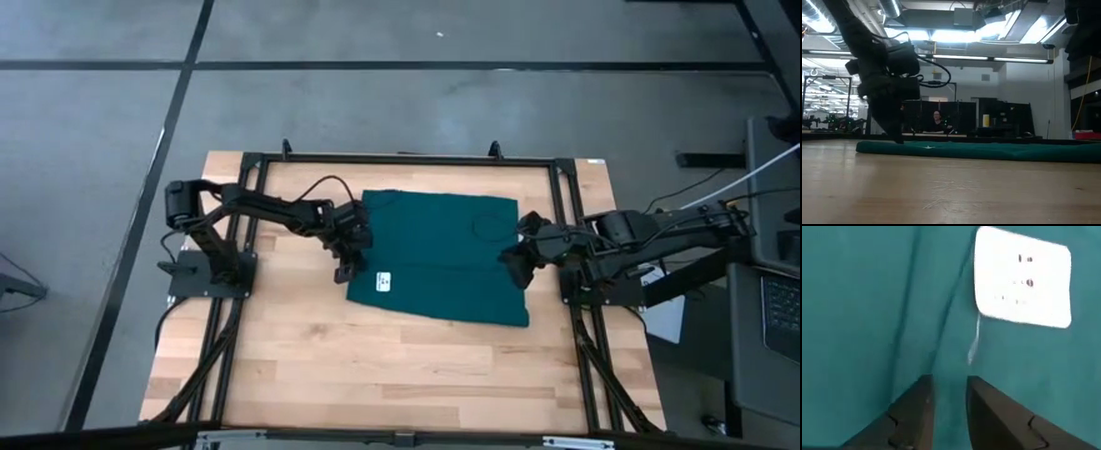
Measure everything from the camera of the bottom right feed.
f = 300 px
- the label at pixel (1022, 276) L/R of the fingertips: right
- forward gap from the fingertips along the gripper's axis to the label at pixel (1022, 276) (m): 0.04
